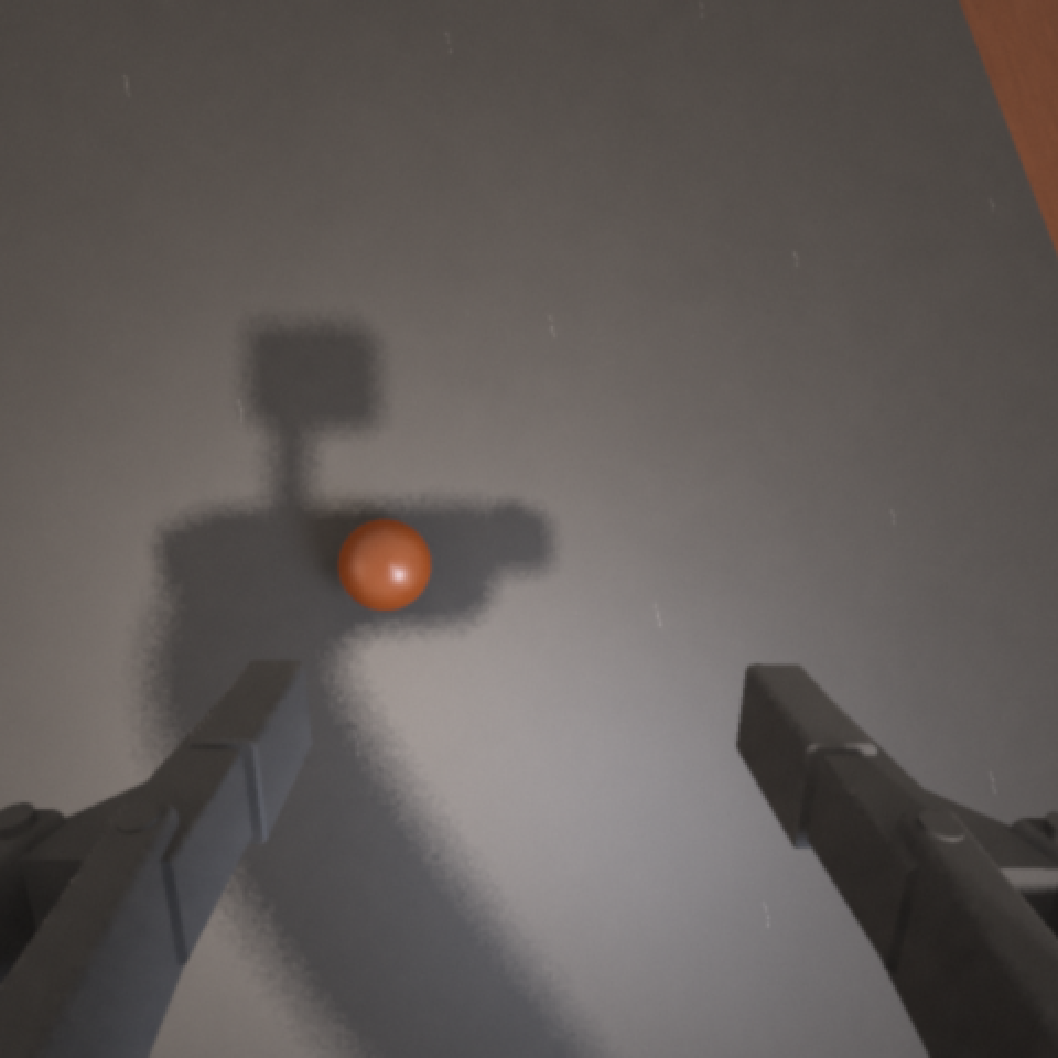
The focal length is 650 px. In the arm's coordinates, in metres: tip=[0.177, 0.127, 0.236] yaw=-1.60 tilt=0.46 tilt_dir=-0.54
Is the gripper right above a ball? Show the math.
Ball: at (384, 565)
Going straight down, the gripper lands at: (407, 641)
Offset right in the picture ≈ -0.015 m
Offset up in the picture ≈ 0.036 m
Picture right, in the arm's axes = (cos(yaw), sin(yaw)) = (cos(-1.60), sin(-1.60)) = (-0.029, -1.000)
Picture up, in the arm's axes = (-sin(yaw), cos(yaw)) = (1.000, -0.029)
Move = offset right × picture right + offset up × picture up = -0.015 × (-0.029, -1.000) + 0.036 × (1.000, -0.029) = (0.036, 0.014) m
New position = tip + move = (0.177, 0.127) + (0.036, 0.014) = (0.213, 0.141) m
Distance to move = √(0.036² + 0.014²) = 0.039 m
Lined up (within 0.02 m)? 0.039 ≥ 0.02, so no
